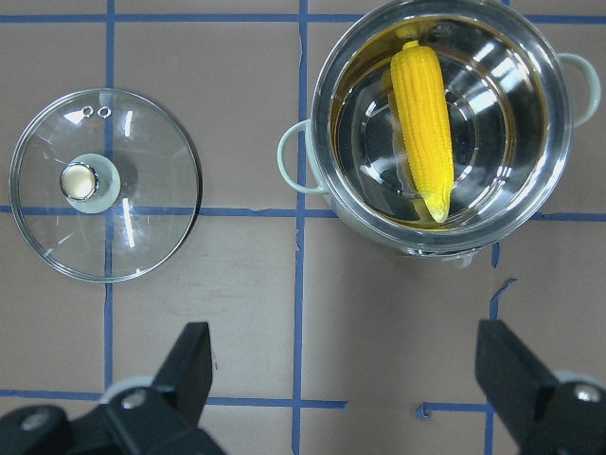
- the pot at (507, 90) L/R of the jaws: right
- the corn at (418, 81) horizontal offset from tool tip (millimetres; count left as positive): -89
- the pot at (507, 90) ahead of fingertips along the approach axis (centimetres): 32.3
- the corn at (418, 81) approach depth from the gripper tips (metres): 0.318
